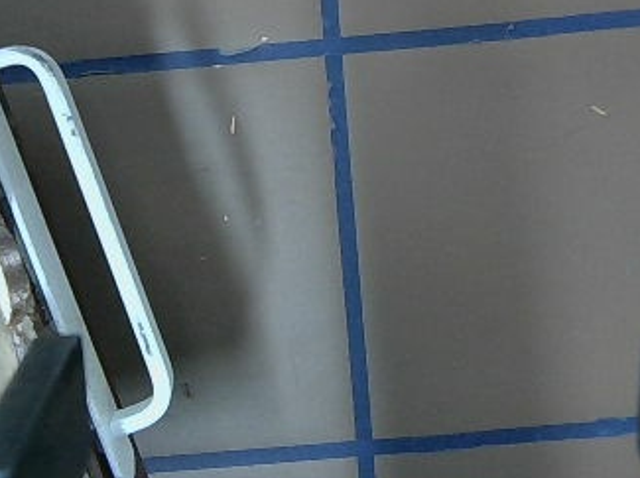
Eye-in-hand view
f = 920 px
**Question:** Locate the handle and estimate the distance from the camera (centimeters). If it isn't there, say None.
**Answer:** (105, 221), 36 centimetres

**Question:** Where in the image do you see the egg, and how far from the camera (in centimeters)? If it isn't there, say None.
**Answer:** None

